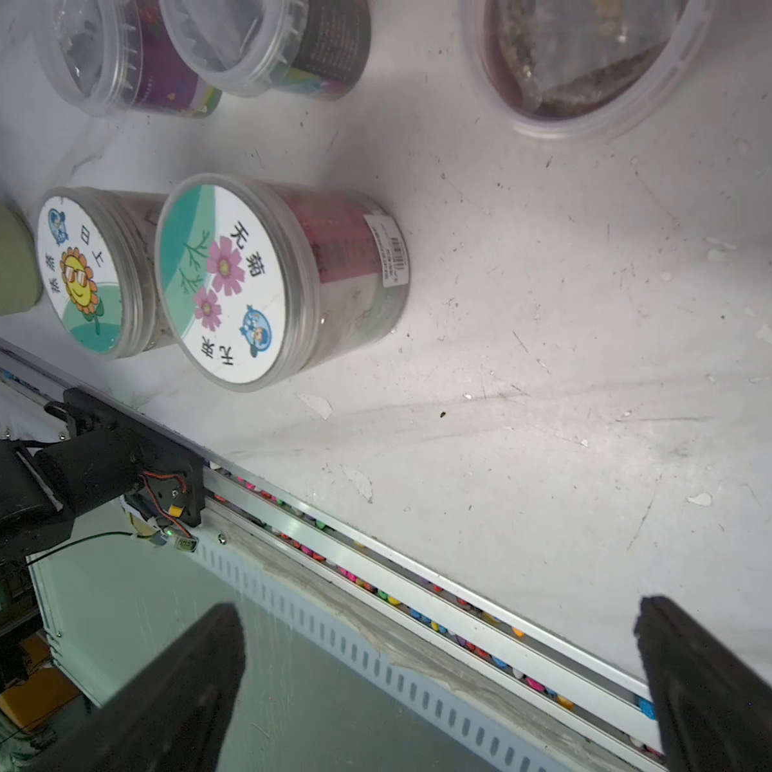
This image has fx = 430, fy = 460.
Laterally, the sunflower-lidded jar seen at (x=94, y=226) lies away from the gripper tips by 16.6 centimeters to the left.
In tool coordinates, the vertical delta from the gripper's pointing axis to the sunflower-lidded jar seen at (x=94, y=226) is 5.5 centimeters up.
Along the gripper's pointing direction, the sunflower-lidded jar seen at (x=94, y=226) lies ahead of the fingertips by 15.2 centimeters.
